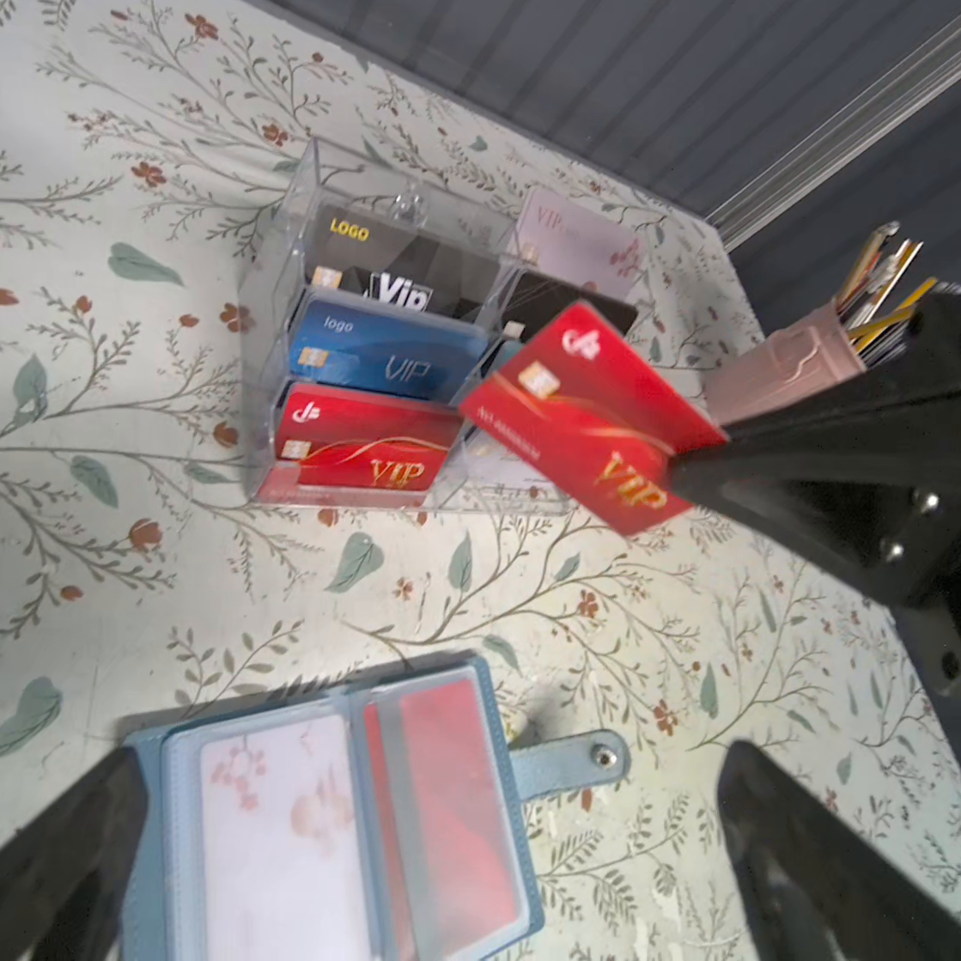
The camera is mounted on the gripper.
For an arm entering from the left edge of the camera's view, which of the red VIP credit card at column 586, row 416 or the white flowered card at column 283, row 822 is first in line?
the white flowered card
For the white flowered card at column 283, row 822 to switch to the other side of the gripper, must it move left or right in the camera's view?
right
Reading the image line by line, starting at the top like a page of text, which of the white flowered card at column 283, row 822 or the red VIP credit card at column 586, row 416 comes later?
the white flowered card
